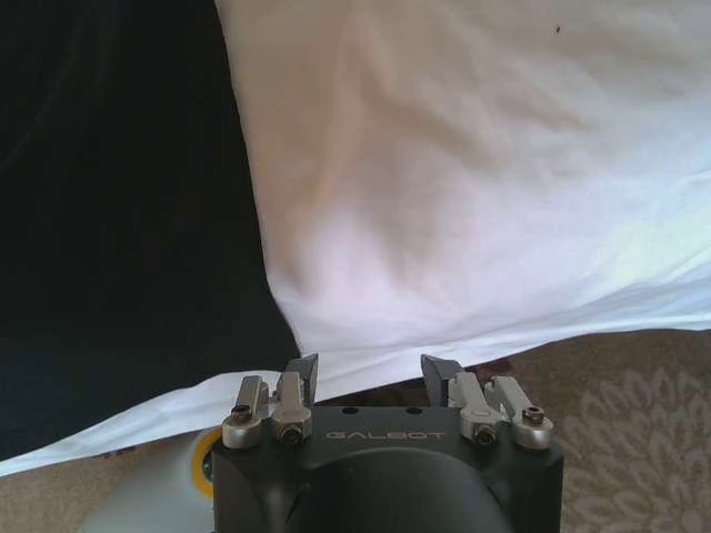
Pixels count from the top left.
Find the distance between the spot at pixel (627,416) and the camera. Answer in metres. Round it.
0.80 metres

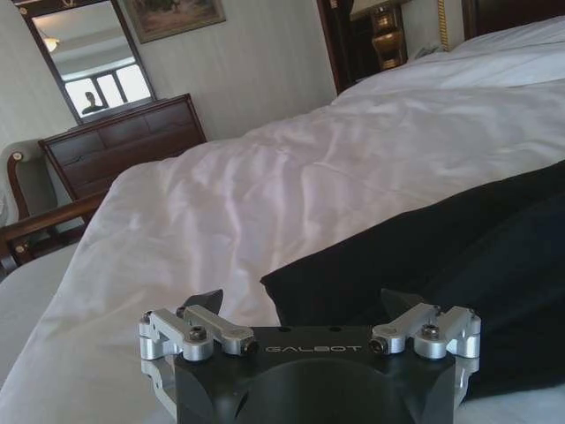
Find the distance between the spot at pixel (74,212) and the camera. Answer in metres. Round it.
1.41 metres

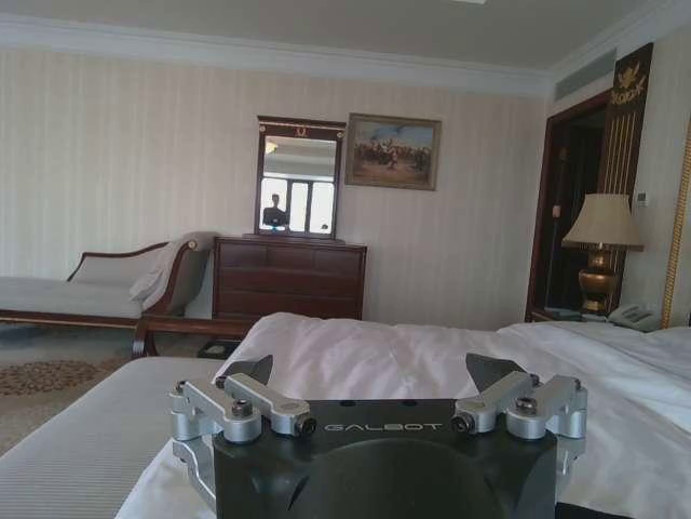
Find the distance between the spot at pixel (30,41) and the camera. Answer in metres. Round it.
3.38 metres

